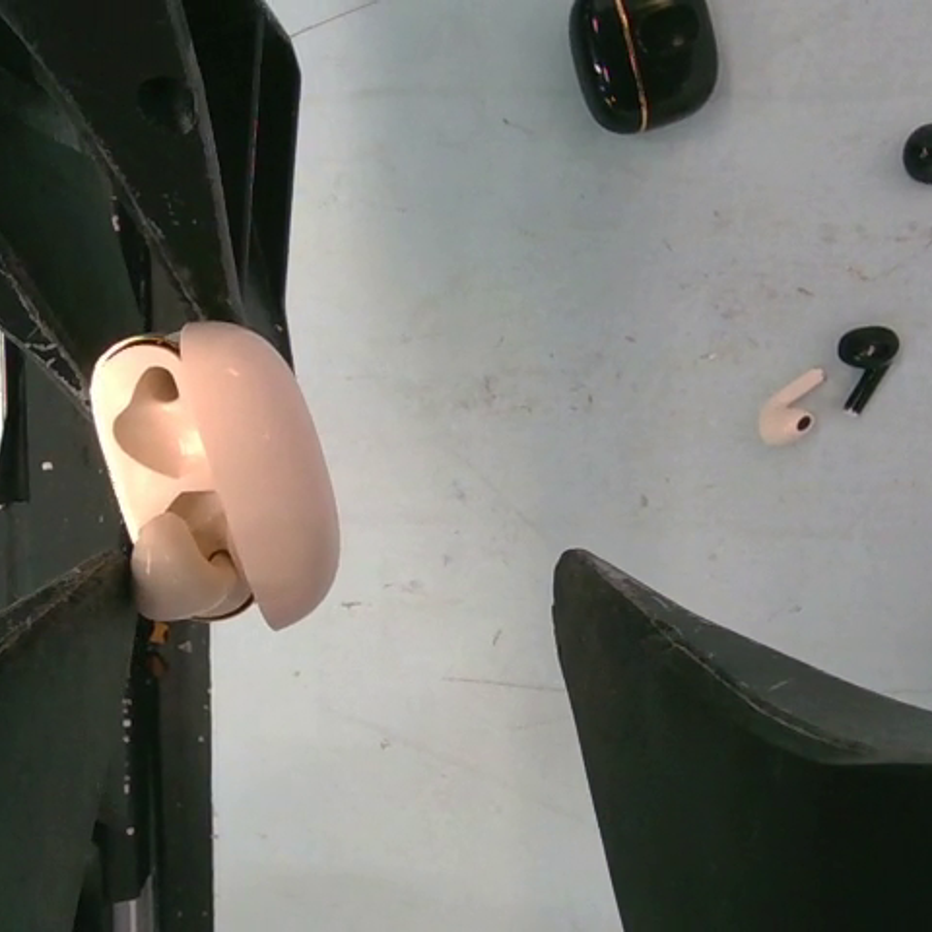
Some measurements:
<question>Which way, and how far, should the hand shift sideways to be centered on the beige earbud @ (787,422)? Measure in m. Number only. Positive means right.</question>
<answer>+0.161</answer>
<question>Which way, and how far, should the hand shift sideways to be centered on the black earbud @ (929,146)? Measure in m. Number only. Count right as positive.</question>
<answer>+0.198</answer>
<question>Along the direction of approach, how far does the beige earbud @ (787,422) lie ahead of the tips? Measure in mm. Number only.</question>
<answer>122</answer>
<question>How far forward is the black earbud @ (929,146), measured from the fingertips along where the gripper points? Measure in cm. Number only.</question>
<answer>18.0</answer>
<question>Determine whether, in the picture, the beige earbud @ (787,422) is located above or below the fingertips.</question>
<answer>above</answer>
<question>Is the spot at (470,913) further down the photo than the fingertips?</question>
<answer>yes</answer>
